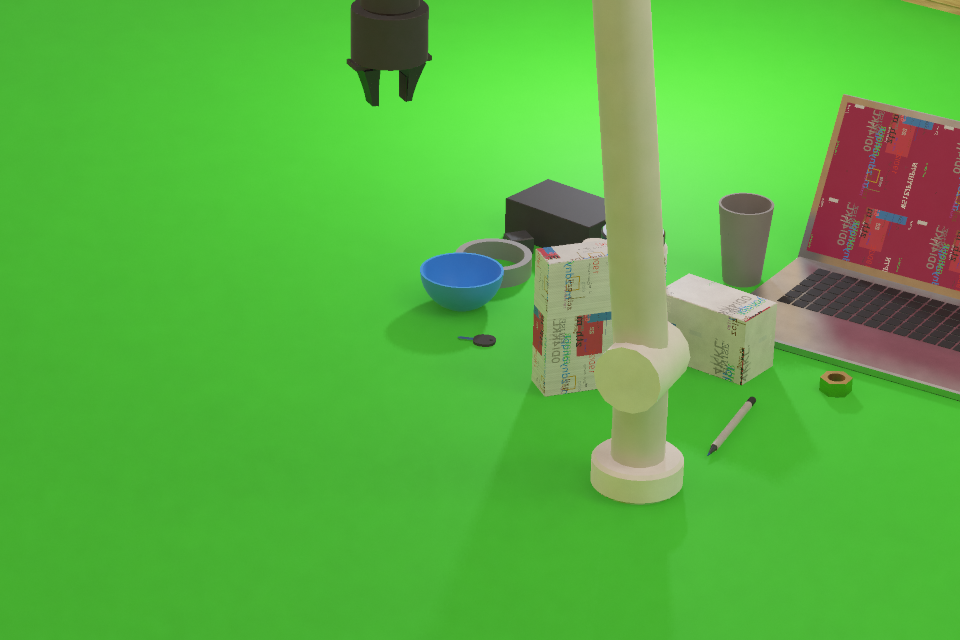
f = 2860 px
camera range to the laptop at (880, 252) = 3.5 m
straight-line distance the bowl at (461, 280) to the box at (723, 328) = 0.4 m
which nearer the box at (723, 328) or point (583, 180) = The box at (723, 328)
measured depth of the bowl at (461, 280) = 3.5 m
